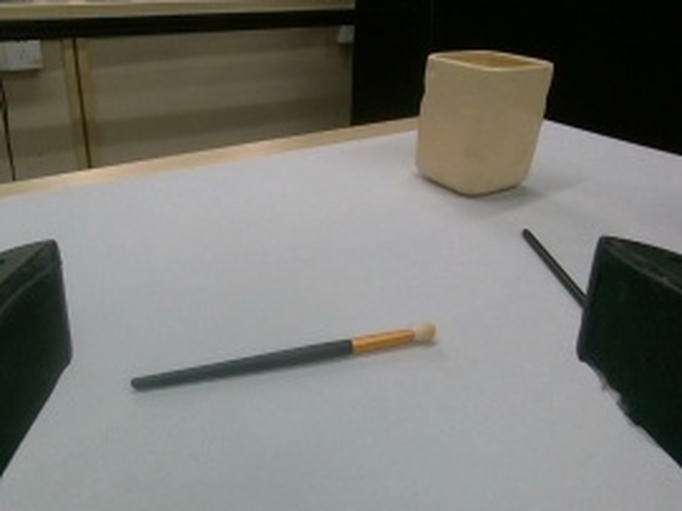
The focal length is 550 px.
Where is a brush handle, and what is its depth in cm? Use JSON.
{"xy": [325, 351], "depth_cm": 27.5}
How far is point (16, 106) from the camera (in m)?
1.409
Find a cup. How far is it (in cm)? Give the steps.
Pixel: (486, 86)
Endpoints: (421, 113), (537, 133)
Size in the image = √((537 − 421)² + (133 − 113)²) = 118 px
Actual size ≈ 9.8 cm
Distance from the camera = focal length × actual size ÷ size in the image = 550 × 9.8 ÷ 118 = 45.7 cm
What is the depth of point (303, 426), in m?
0.236
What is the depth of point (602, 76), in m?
1.044
